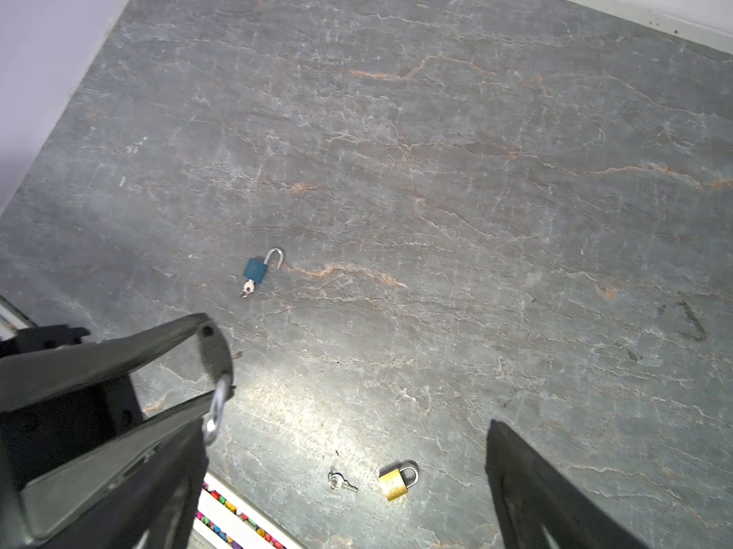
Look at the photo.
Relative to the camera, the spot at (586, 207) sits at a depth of 374mm.
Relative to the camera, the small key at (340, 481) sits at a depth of 359mm.
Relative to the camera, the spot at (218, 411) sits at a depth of 142mm.
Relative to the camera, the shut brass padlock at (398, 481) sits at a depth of 347mm.
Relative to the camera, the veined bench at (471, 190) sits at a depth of 386mm.
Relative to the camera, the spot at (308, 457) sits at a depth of 365mm.
